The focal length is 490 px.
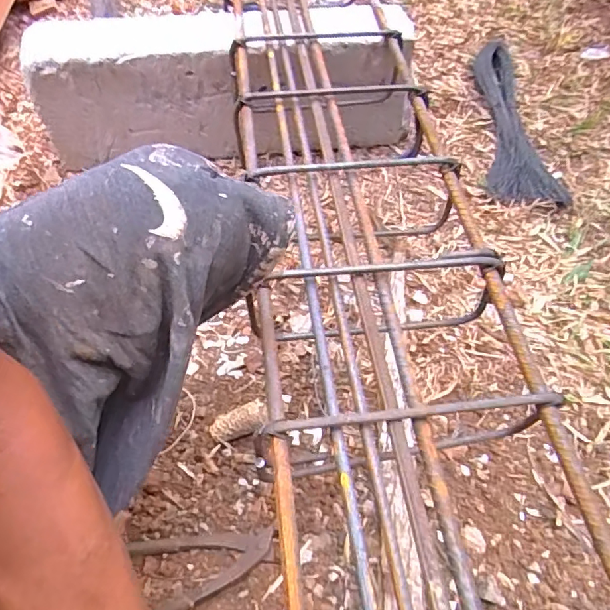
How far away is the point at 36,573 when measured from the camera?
0.224 meters

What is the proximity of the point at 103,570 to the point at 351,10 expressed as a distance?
749 mm

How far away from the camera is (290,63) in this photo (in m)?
0.693

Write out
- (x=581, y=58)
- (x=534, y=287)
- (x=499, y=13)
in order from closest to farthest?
(x=534, y=287) → (x=581, y=58) → (x=499, y=13)

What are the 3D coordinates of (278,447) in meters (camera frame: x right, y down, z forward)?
(-0.019, 0.106, 0.367)

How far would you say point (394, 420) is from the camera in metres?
0.372

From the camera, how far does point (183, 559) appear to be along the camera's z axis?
479mm

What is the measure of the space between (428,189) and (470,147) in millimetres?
126

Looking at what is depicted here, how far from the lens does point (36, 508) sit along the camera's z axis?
0.736ft

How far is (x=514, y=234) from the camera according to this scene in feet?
2.427

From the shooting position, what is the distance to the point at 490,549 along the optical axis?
18.96 inches

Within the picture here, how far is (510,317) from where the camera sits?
16.84 inches

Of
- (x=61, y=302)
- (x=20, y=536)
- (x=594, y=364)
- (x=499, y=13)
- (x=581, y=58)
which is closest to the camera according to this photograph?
(x=20, y=536)

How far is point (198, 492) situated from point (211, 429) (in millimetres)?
67

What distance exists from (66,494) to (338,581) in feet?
1.034

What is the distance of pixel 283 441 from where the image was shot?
371mm

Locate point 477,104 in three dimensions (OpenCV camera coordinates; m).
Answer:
(0.311, -0.363, 0.893)

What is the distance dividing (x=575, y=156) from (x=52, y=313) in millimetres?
831

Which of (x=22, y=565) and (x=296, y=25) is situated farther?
(x=296, y=25)

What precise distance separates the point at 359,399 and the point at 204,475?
0.764 ft

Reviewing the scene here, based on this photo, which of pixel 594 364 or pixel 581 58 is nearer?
pixel 594 364

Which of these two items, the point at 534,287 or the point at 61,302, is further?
the point at 534,287

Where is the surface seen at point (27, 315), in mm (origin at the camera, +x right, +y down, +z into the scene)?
(-159, 6, 283)
